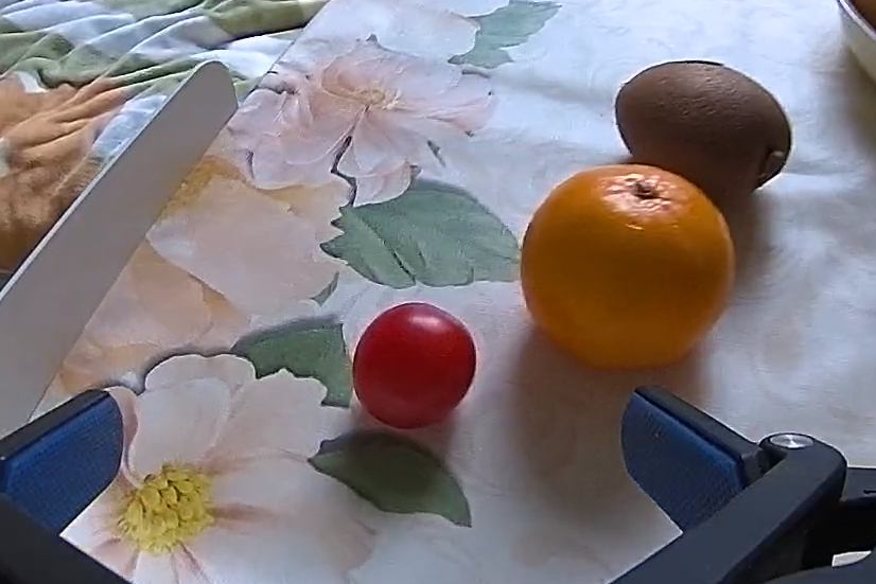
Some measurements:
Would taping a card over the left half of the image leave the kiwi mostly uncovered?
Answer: Yes.
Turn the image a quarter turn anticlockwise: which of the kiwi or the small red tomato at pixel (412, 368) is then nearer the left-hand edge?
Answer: The kiwi.
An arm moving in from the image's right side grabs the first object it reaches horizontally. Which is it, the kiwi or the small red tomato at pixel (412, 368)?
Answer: The kiwi.
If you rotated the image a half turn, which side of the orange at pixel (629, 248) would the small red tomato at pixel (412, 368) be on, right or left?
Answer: Right.
